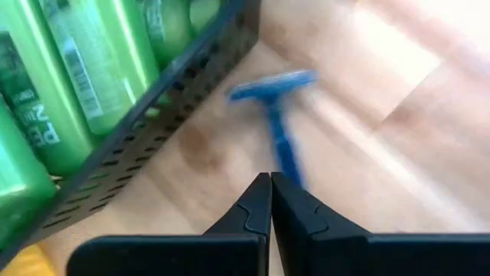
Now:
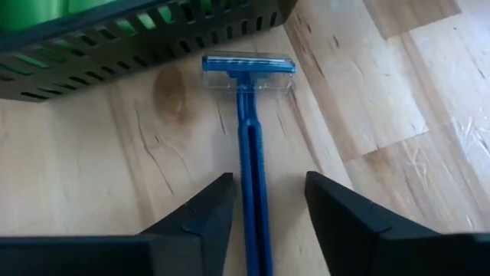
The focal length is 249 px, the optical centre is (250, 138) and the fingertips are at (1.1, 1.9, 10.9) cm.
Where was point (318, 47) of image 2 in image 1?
[300, 41]
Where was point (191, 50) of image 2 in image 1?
[195, 106]
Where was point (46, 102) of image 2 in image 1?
[106, 205]
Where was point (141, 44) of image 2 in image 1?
[157, 126]
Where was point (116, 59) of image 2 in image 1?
[143, 148]
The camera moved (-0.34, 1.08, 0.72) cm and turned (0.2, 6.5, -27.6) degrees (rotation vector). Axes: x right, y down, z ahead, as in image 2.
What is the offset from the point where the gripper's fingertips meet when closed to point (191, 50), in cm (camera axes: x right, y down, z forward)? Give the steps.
Same point in image 1: (195, 106)
Lens distortion: small
With the camera's turn undone = (195, 106) rotated by (-0.2, -6.5, 27.6) degrees = (187, 77)
Parallax in y = 77 - 50 = 27 px
Pixels from centre = 77 - 138 = -61 px
Depth = (focal length × move down - pixels from centre × move ahead) / parallax = (249 × 1.08 - (-61) × 0.72) / 27 = (268.92 - (-43.92)) / 27 = 312.84 / 27 = 11.6 cm
Right of the camera = (x - centre x) × depth / focal length = (191 - 250) × 11.6 / 249 = -2.7 cm
Down from the camera = (y - centre y) × depth / focal length = (50 - 138) × 11.6 / 249 = -4.1 cm
From the fingertips = (right, down, depth) - fingertips = (-2.7, -4.1, 11.6) - (1.1, 1.9, 10.9) = (-3.8, -6.0, 0.7) cm
If I closed now, would that point be between the fingertips? no
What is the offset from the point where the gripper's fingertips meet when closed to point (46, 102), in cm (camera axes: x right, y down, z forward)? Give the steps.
Same point in image 1: (106, 205)
Lens distortion: small
With the camera's turn undone = (106, 205) rotated by (-0.2, -6.5, 27.6) degrees = (50, 124)
Parallax in y = 124 - 102 = 22 px
Pixels from centre = 124 - 138 = -14 px
Depth = (focal length × move down - pixels from centre × move ahead) / parallax = (249 × 1.08 - (-14) × 0.72) / 22 = (268.92 - (-10.08)) / 22 = 279 / 22 = 12.7 cm
Right of the camera = (x - centre x) × depth / focal length = (46 - 250) × 12.7 / 249 = -10.4 cm
Down from the camera = (y - centre y) × depth / focal length = (102 - 138) × 12.7 / 249 = -1.8 cm
From the fingertips = (right, down, depth) - fingertips = (-10.4, -1.8, 12.7) - (1.1, 1.9, 10.9) = (-11.5, -3.7, 1.8) cm
If I closed now, would that point be between the fingertips? no
